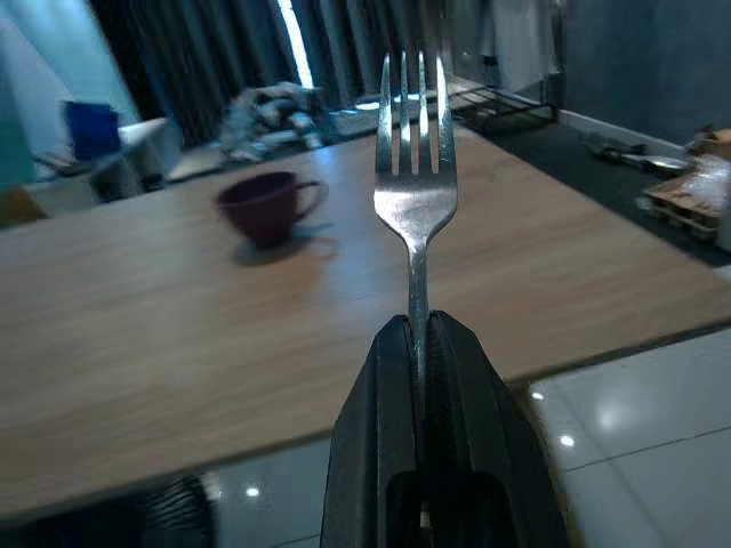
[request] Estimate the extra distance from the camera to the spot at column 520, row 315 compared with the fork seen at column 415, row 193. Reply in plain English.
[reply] Around 19.0 centimeters deeper.
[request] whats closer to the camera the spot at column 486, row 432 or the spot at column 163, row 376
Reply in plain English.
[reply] The spot at column 486, row 432 is closer.
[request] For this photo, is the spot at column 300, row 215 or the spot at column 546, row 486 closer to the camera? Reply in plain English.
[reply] Looks like the spot at column 546, row 486.
